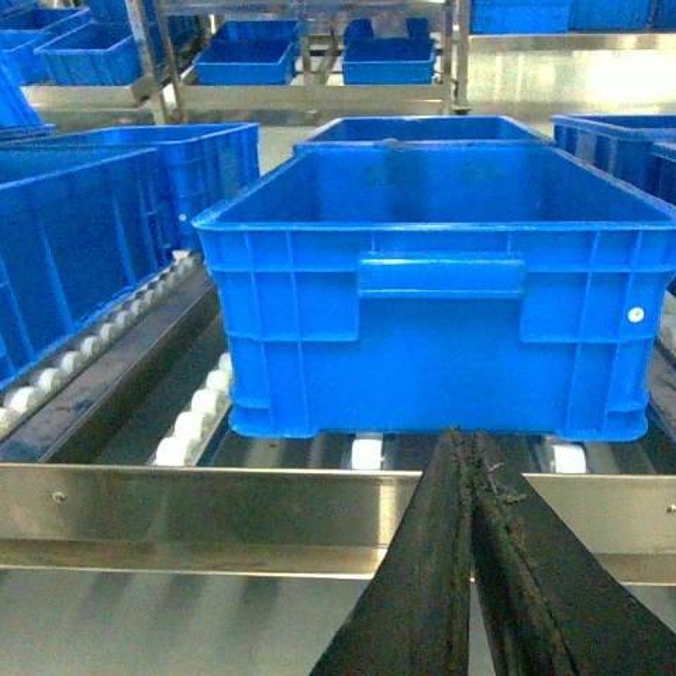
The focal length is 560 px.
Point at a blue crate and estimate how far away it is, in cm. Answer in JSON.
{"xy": [413, 288], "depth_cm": 34.9}
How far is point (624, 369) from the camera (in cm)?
39.0
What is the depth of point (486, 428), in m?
0.420
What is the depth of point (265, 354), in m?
0.393
